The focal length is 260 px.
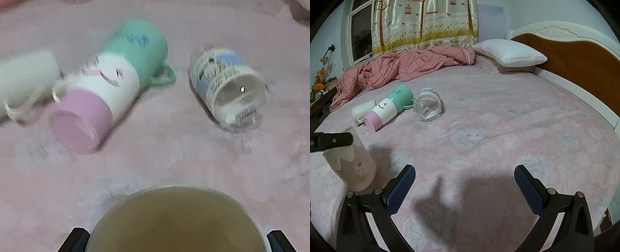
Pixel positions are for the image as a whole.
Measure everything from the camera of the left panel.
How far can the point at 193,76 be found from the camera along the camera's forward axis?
367mm

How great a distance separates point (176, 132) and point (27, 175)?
0.606 ft

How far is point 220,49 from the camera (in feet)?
1.14

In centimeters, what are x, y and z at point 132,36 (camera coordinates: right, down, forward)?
(-3.2, -12.5, 34.6)

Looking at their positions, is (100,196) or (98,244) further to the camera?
(100,196)

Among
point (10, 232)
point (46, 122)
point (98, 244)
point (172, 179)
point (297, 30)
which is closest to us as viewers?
point (98, 244)

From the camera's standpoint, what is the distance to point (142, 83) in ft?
1.14

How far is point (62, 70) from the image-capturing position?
0.42 m

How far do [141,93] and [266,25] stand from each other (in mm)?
507

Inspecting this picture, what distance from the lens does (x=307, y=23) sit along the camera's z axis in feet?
2.45

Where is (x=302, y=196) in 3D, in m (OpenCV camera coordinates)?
(0.165, 0.075, 0.248)

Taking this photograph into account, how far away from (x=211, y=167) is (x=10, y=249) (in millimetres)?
226

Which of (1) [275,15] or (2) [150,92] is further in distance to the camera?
(1) [275,15]

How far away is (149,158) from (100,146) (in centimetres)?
6.0

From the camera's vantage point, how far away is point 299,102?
0.39 m

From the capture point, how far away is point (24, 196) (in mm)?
239

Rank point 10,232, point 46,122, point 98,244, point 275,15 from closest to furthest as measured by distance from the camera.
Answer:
point 98,244
point 10,232
point 46,122
point 275,15

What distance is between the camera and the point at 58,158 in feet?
0.92

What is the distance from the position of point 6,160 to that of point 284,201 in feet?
1.06

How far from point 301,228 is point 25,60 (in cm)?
39.0

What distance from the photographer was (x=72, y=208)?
0.766ft

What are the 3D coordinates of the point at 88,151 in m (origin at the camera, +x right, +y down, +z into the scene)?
(-0.076, 0.027, 0.287)

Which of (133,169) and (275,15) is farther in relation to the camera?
(275,15)
